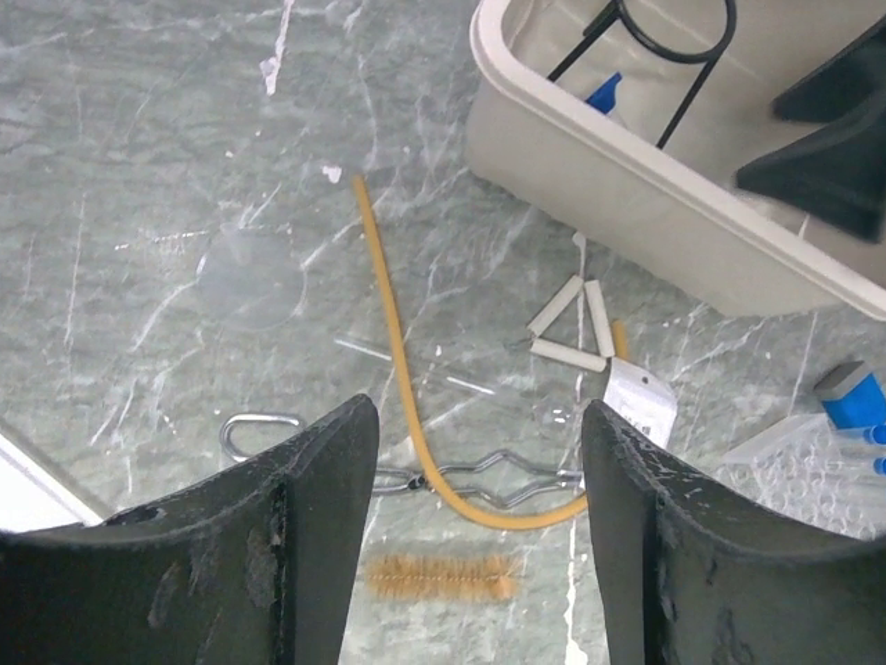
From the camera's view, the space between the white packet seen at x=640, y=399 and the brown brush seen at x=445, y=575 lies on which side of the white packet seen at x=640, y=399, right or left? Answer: Left
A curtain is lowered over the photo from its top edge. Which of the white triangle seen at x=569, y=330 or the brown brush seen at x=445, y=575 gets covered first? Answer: The white triangle
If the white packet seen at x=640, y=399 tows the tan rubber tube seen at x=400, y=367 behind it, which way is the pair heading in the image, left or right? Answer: Right
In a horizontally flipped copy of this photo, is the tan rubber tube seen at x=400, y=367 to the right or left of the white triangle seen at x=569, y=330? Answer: Right
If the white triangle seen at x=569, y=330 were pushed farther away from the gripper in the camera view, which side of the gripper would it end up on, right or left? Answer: Right
